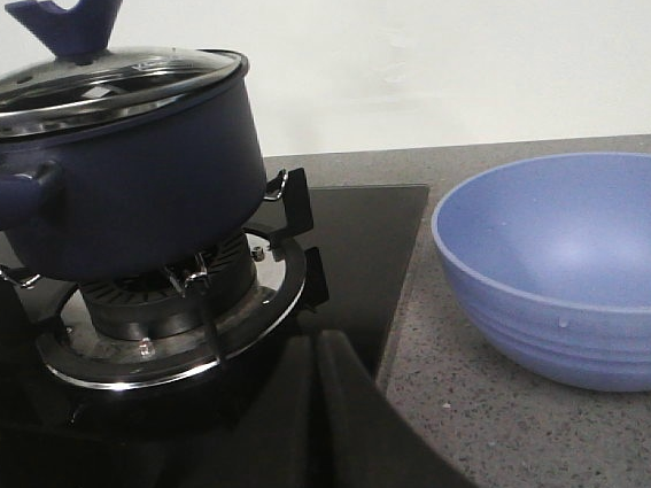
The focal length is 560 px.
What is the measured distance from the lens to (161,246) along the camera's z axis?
0.960ft

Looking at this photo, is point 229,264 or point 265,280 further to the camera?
point 265,280

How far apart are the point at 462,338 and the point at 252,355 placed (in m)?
0.117

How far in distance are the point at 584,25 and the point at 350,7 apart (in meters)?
0.210

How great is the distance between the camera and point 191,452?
10.50 inches

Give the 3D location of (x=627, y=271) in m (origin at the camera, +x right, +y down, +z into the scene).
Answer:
(0.166, 0.015, 0.316)

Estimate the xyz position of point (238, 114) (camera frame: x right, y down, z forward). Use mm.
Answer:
(-48, -72, 307)

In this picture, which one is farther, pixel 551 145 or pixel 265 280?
pixel 551 145

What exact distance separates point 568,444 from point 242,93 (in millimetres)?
235

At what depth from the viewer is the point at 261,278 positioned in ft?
1.237

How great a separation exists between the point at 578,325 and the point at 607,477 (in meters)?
0.075

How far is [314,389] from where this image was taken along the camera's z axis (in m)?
0.091

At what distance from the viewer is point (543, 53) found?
1.696 feet

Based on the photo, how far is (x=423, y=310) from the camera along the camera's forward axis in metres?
0.340

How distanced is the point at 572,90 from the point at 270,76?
0.293 metres

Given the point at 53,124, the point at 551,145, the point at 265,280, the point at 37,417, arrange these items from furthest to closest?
the point at 551,145 > the point at 265,280 > the point at 37,417 > the point at 53,124

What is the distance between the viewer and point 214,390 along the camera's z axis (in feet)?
0.984

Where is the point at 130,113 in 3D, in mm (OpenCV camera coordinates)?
(-90, -60, 257)

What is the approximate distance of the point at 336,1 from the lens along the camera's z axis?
1.727ft

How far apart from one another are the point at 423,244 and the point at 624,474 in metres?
0.207

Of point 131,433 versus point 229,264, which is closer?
point 131,433

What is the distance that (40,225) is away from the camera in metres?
0.281

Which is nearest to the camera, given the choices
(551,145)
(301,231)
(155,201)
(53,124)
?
(53,124)
